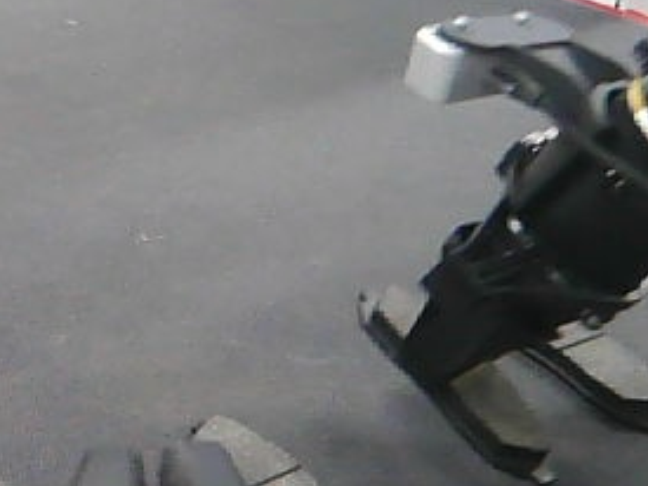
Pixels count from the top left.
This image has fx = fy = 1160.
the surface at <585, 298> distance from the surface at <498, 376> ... 8.7 cm
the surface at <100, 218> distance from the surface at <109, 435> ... 21.3 cm
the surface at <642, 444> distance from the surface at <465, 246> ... 16.0 cm
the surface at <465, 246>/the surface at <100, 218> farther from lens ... The surface at <100, 218>
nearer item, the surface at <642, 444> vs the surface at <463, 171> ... The surface at <642, 444>
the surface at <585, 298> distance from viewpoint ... 45.3 cm
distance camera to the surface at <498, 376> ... 52.9 cm
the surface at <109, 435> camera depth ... 52.2 cm
